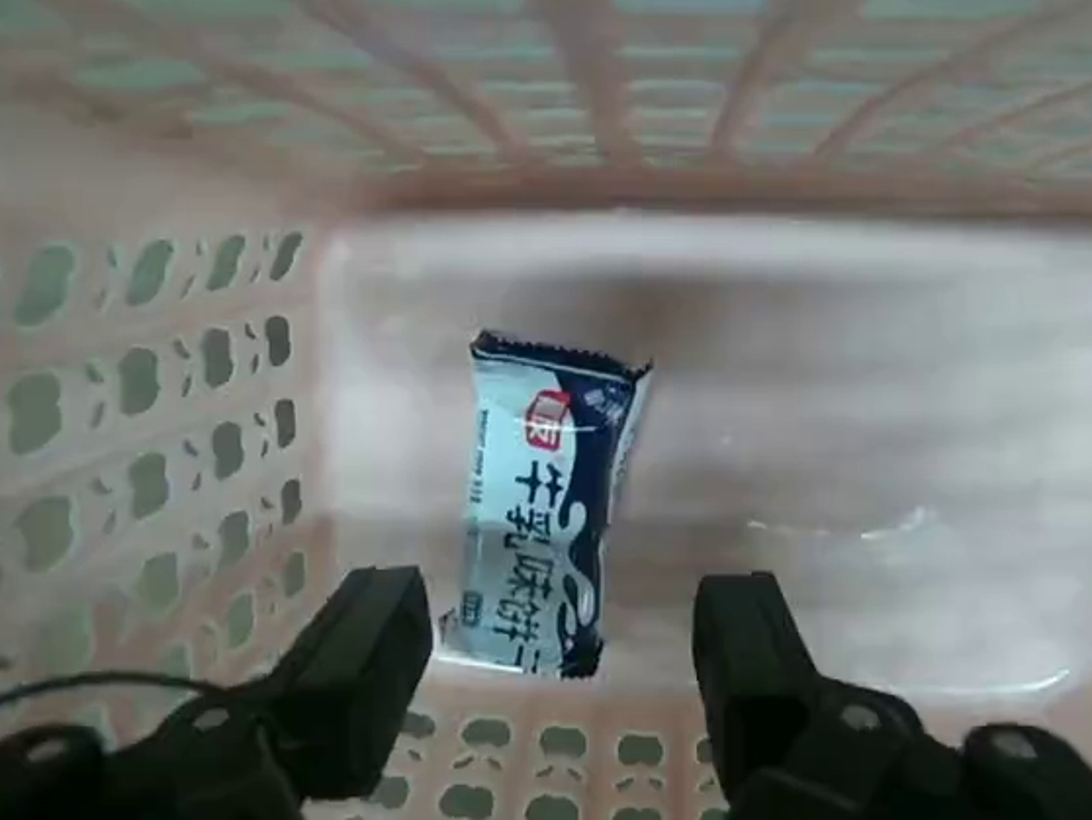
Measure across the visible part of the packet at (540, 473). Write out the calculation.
Actual span ≈ 8.8 cm
Edges: (506, 665), (562, 349)
Apparent span = sqrt((562 - 506)^2 + (665 - 349)^2) = 321 px
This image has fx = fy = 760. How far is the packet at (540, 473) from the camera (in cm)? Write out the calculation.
Depth = focal length * actual span / apparent span = 760 * 8.8 / 321 = 20.8 cm
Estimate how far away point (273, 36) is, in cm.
7.9
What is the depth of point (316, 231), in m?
0.198
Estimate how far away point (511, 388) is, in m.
0.200
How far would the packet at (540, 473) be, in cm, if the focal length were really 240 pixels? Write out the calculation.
Depth = focal length * actual span / apparent span = 240 * 8.8 / 321 = 6.6 cm
